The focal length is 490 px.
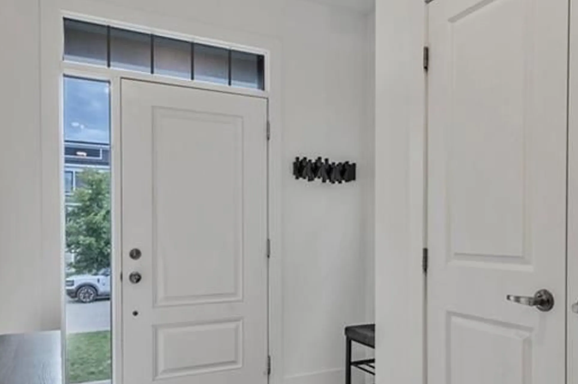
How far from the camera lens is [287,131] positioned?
3.49m

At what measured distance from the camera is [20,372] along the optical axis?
139cm

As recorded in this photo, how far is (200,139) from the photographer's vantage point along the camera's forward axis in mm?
3241

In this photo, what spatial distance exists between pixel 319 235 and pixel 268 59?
1280 millimetres

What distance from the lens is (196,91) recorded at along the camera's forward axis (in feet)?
10.7

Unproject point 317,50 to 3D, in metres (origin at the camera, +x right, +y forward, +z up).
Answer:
(0.22, 3.64, 1.01)

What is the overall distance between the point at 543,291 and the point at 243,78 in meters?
2.53

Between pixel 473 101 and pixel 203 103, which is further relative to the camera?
pixel 203 103

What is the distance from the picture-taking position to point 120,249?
3.01 m

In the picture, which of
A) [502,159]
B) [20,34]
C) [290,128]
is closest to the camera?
[502,159]

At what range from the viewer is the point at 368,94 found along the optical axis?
12.5 ft

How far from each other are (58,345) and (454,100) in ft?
5.56

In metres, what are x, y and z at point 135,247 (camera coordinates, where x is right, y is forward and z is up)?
(-0.92, 3.03, -0.36)

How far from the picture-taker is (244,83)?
11.4ft

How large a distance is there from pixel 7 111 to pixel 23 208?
0.53 meters

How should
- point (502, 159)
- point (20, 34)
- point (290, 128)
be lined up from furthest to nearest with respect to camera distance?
point (290, 128) > point (20, 34) > point (502, 159)

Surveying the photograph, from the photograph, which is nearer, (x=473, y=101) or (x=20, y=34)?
(x=473, y=101)

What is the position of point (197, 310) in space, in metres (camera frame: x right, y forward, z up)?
(-0.59, 3.16, -0.78)

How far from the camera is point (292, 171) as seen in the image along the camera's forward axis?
3.48m

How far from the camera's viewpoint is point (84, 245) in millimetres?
3021

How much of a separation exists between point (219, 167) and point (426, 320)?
1810 mm

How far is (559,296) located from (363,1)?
281 centimetres

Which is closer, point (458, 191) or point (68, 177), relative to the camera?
point (458, 191)
